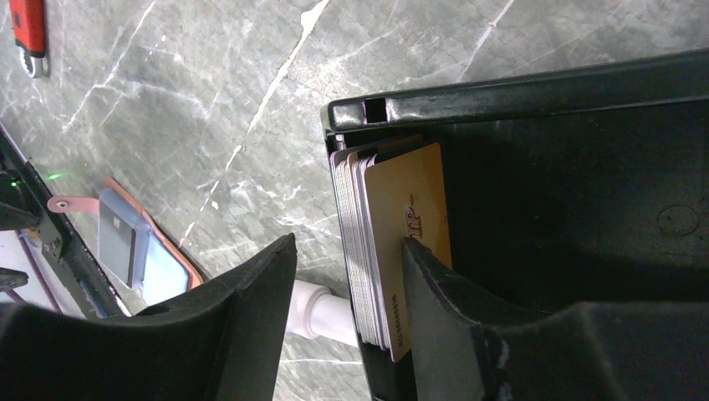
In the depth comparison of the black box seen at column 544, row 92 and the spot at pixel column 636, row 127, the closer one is the black box seen at column 544, row 92.
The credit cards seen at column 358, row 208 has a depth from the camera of 13cm.
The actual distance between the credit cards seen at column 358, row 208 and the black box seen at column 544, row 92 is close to 7cm.
